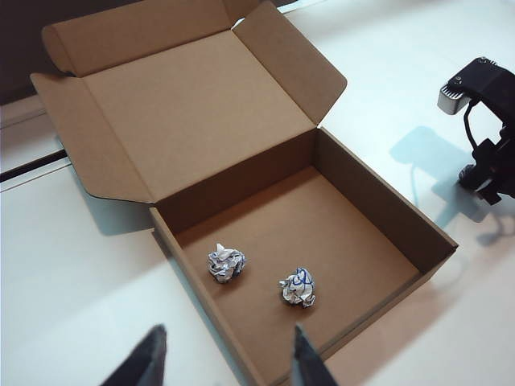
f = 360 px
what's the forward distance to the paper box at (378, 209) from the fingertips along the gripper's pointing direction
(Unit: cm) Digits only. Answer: 26.0
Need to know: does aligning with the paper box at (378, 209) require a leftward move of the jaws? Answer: No.
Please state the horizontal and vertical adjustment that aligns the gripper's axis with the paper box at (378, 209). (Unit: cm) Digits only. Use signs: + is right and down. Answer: 12.5, 11.8
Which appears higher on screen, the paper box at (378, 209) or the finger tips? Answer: The paper box at (378, 209).
